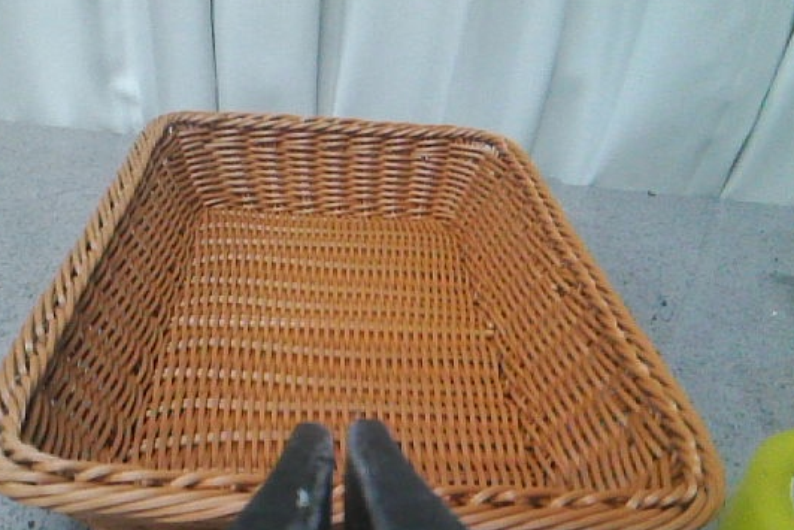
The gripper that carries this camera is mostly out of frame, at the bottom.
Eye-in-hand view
> quick check: the brown wicker basket located at <272, 273> left or right of the tool tip
Left
> Forward gap along the approach axis between gripper tips and the brown wicker basket located at <272, 273>?
Approx. 30.4 centimeters
